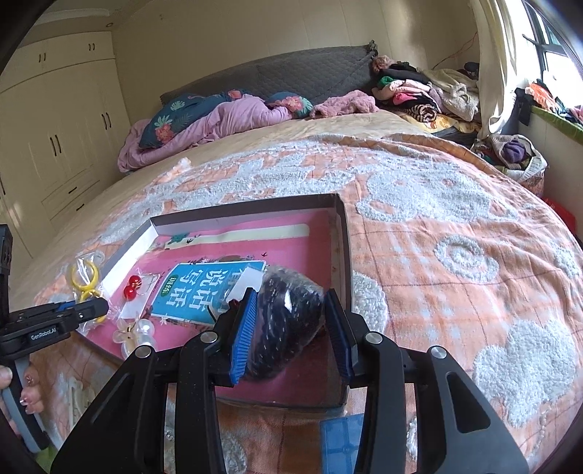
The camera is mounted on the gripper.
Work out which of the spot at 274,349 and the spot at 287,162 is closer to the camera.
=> spot at 274,349
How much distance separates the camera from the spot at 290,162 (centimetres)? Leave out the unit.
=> 52.2
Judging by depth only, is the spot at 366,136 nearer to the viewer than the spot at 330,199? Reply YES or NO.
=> NO
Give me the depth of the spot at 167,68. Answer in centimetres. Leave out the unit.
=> 164.4
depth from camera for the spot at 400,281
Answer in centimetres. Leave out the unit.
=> 17.4
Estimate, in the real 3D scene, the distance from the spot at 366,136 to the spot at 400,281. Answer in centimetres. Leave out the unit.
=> 63.0
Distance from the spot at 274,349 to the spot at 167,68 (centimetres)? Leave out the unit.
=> 281.6
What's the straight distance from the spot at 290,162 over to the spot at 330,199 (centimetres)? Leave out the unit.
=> 30.0
